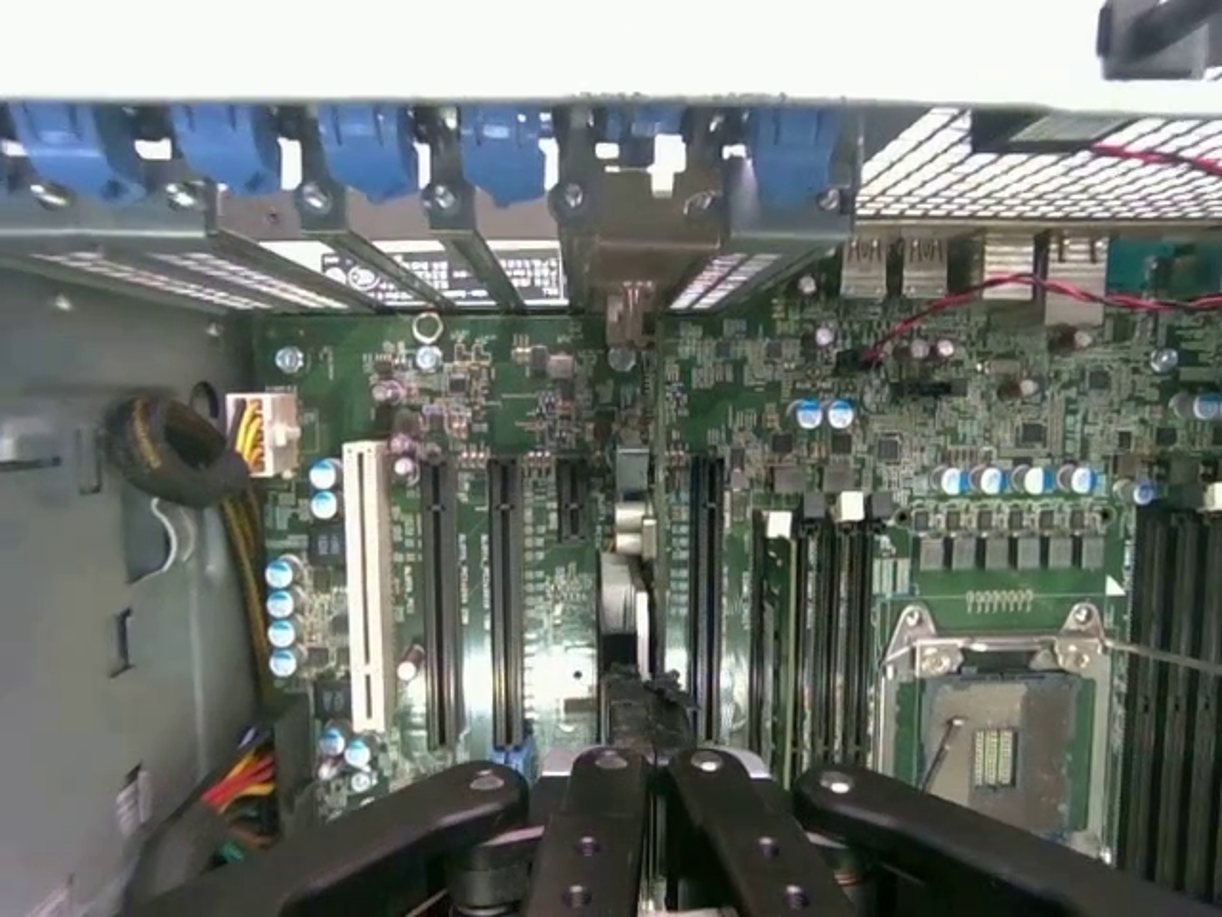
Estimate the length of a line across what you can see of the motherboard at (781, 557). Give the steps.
Real size ≈ 27.9 cm
Edge pixels: (267, 531), (1155, 577)
Size in the image = sqrt((1155 - 267)^2 + (577 - 531)^2) = 889 px
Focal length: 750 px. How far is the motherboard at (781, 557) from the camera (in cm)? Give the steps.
Depth = focal length * real size / size in the image = 750 * 27.9 / 889 = 23.5 cm
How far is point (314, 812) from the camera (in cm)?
23.0
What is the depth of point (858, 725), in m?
0.238
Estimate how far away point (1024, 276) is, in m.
0.199
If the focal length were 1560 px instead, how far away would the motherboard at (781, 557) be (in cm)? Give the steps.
Depth = focal length * real size / size in the image = 1560 * 27.9 / 889 = 49.0 cm
